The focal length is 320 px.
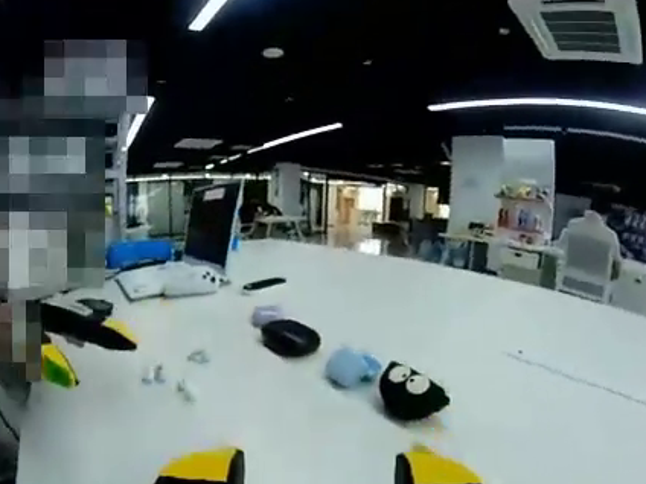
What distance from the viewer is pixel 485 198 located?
4.737m

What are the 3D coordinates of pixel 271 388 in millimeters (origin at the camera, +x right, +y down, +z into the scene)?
(-54, 152, 308)

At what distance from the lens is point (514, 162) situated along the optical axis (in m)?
3.422

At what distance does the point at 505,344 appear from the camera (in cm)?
42.3

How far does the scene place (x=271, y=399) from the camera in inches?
11.37

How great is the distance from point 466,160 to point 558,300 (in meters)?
4.957

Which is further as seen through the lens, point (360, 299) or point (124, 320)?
point (360, 299)

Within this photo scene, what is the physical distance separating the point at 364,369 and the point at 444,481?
0.256 m

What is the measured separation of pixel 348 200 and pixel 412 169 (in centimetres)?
136.2

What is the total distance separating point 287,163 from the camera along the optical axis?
6140 mm

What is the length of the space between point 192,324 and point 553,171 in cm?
402.3

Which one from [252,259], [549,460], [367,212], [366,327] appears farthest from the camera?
[367,212]

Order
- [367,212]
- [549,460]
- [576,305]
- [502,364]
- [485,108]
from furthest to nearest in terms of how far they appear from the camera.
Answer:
[367,212] > [485,108] > [576,305] > [502,364] > [549,460]

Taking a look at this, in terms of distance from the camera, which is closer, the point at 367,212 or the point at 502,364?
the point at 502,364

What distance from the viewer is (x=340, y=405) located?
28.2cm

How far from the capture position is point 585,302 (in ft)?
2.243

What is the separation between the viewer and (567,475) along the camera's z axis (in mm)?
149

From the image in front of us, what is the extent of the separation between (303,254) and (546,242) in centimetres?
313.0

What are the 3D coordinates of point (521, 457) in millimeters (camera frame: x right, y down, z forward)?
(169, 170, 184)

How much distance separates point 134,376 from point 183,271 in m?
0.556

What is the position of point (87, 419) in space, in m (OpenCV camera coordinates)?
(-0.233, 0.159, 0.215)

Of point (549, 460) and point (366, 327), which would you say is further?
point (366, 327)

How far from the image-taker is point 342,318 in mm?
537
